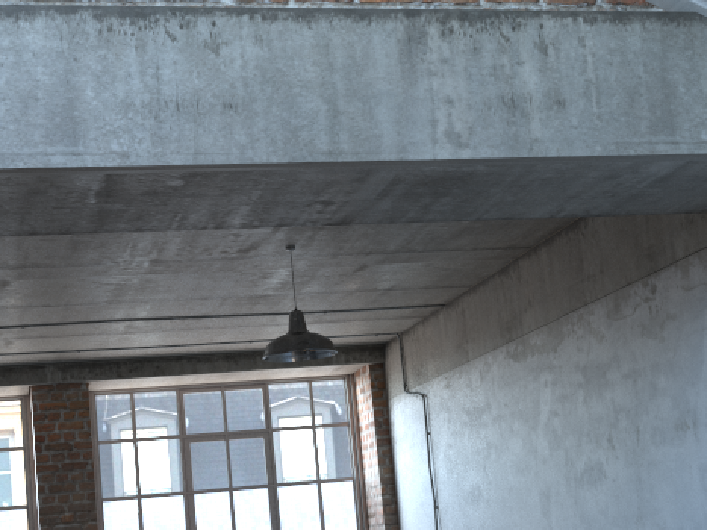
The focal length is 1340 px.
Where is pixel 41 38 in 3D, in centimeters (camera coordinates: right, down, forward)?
(-123, -89, 539)

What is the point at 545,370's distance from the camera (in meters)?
9.78

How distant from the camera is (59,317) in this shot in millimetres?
10893

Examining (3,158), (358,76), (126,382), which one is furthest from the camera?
(126,382)

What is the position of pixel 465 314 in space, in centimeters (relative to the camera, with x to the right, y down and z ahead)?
(96, 42, 1148)

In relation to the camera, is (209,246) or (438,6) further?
(209,246)

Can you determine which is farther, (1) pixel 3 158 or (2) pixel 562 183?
(2) pixel 562 183

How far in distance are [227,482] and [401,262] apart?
510 centimetres

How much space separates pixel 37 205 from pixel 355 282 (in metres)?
5.04

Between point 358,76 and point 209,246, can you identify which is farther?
point 209,246

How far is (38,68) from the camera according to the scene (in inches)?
211

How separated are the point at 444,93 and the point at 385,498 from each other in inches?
341

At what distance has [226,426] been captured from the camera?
14.4 meters

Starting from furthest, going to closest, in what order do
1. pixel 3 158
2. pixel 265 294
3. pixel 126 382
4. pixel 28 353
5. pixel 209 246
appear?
pixel 126 382 > pixel 28 353 > pixel 265 294 > pixel 209 246 > pixel 3 158

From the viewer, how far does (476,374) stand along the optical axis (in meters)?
11.3

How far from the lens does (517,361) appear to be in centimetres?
1034

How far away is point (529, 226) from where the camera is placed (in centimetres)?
925

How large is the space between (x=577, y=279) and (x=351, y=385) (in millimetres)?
5851

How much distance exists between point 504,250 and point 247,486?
215 inches

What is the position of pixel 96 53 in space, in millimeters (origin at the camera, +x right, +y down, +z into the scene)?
(-1021, -836, 5428)

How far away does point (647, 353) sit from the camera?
8.20 metres

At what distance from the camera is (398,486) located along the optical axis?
45.0ft

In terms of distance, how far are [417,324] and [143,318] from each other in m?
2.85
